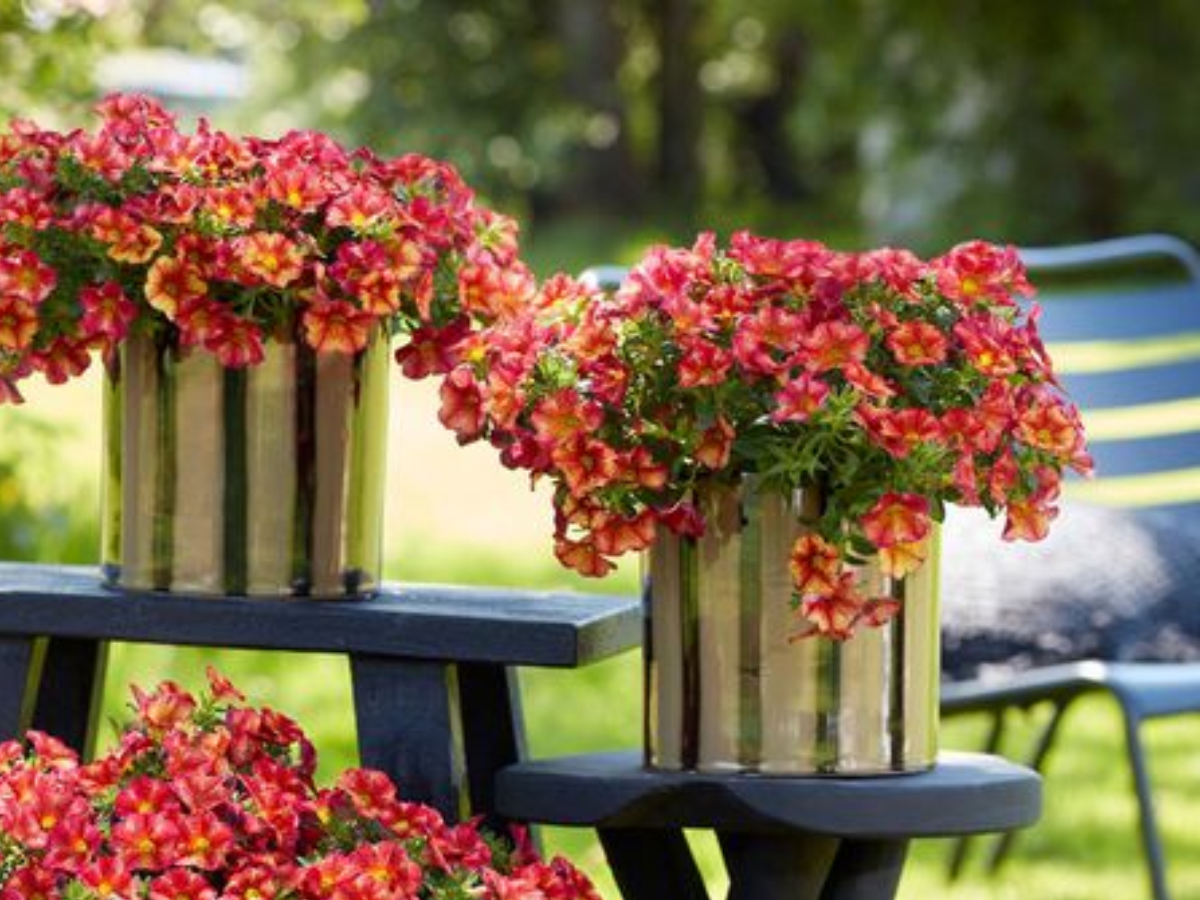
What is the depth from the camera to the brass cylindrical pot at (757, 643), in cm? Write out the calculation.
Opposite edges: (644, 632), (941, 632)
Real size across the view ≈ 24.1 cm
Size in pixels = 941 − 644 = 297 px
Focal length ≈ 5000 px
Distance = focal length × real size ÷ size in pixels = 5000 × 24.1 ÷ 297 = 405.7 cm
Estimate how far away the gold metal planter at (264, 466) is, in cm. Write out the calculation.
Opposite edges: (103, 466), (387, 466)
Real size across the view ≈ 24.6 cm
Size in pixels = 387 − 103 = 284 px
Distance = focal length × real size ÷ size in pixels = 5000 × 24.6 ÷ 284 = 433.1 cm
